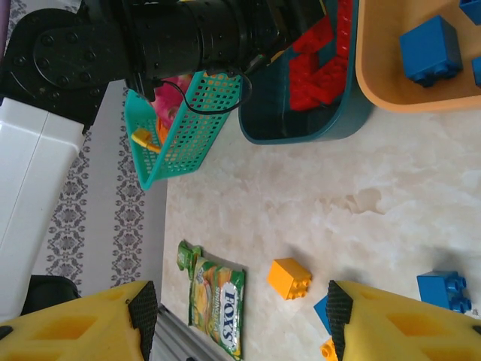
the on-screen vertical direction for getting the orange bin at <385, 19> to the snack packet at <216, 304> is down
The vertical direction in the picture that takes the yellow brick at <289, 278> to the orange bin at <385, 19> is up.
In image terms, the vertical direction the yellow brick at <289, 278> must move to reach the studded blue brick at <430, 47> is up.
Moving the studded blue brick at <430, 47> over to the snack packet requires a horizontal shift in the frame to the left.
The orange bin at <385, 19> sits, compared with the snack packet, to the right in the photo.
